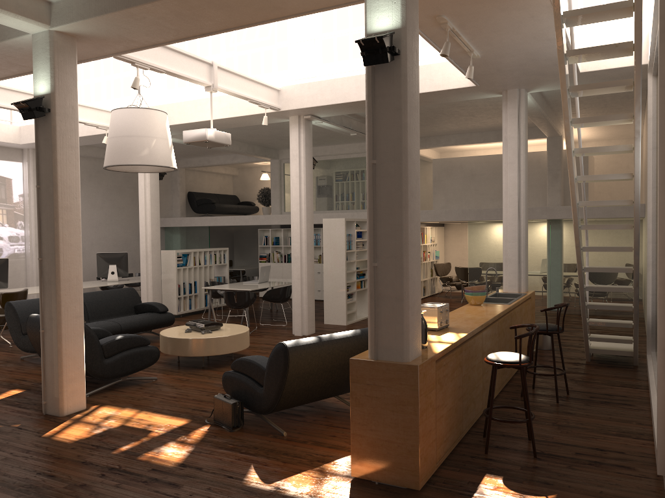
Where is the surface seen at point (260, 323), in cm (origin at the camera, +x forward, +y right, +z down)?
(1477, -186, 191)

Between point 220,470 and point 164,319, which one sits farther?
point 164,319

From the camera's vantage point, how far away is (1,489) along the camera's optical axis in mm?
5377

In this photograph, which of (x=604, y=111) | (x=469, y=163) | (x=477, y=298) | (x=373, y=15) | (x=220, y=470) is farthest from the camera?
(x=469, y=163)

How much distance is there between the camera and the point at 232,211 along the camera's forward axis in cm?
2417

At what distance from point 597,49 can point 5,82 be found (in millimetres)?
16786

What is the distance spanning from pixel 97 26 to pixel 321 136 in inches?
431

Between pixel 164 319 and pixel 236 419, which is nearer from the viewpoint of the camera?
pixel 236 419

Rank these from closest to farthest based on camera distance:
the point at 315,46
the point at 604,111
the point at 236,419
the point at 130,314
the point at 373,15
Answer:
the point at 373,15, the point at 236,419, the point at 315,46, the point at 130,314, the point at 604,111

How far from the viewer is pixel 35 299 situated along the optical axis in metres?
11.4

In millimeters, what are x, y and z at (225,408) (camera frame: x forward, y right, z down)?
(7012, -1301, 1941)

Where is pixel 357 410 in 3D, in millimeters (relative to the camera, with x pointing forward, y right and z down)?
(5445, 236, 1526)

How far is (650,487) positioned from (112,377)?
706cm

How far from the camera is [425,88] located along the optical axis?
10.9m

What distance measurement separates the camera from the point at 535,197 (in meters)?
17.3

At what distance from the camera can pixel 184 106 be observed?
13.6 meters

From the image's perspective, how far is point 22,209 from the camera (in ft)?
57.4

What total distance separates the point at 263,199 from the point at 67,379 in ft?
48.0

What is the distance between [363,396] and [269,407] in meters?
1.72

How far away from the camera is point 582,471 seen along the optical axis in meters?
5.62

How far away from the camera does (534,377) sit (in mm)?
8470

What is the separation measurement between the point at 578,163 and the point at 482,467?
43.3ft

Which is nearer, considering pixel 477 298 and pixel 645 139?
pixel 477 298
